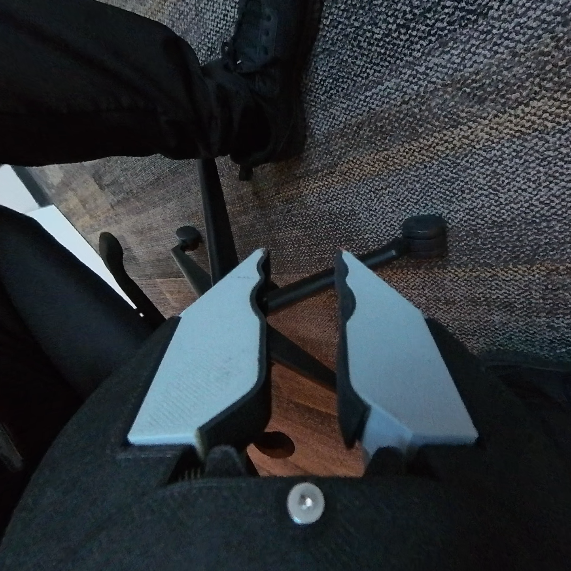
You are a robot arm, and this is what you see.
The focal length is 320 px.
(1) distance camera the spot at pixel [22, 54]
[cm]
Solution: Its depth is about 29.3cm.
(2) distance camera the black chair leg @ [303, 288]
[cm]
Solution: Its depth is about 47.5cm.
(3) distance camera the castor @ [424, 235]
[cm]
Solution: Its depth is about 44.5cm.
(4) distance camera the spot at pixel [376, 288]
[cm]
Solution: Its depth is about 10.6cm.
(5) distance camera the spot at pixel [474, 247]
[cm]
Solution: Its depth is about 44.1cm.
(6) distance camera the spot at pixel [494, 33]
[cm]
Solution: Its depth is about 31.4cm.
